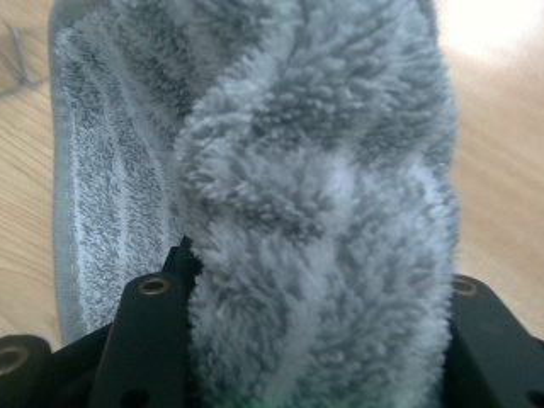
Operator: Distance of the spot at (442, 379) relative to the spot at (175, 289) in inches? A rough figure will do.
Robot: 2 inches
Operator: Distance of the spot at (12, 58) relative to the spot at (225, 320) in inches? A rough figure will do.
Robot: 10 inches
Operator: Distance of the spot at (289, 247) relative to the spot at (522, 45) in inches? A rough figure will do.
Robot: 11 inches
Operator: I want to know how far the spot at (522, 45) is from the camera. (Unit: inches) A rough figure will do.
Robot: 10 inches
